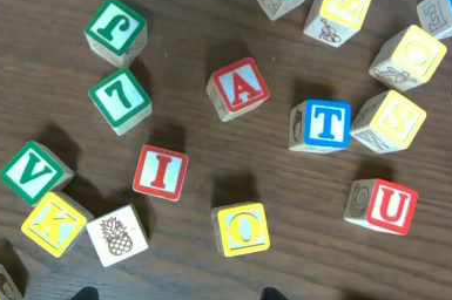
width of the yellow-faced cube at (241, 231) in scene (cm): 3.3
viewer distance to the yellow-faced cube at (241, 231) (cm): 24.0
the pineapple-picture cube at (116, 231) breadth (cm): 3.2
